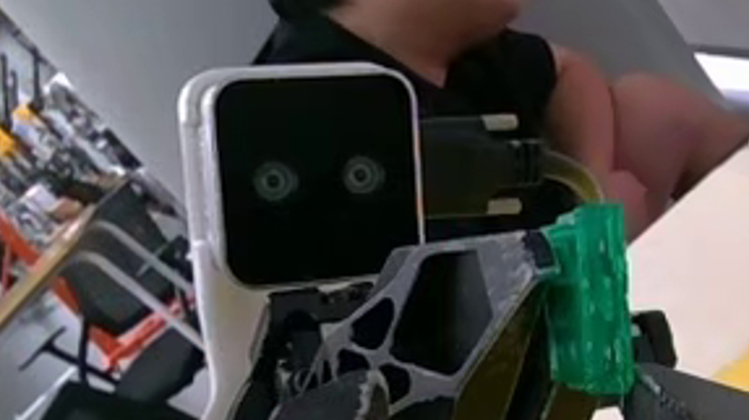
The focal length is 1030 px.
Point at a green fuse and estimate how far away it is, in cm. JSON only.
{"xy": [591, 337], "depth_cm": 10.0}
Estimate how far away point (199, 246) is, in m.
0.206
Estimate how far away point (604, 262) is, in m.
0.100
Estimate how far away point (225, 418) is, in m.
0.201
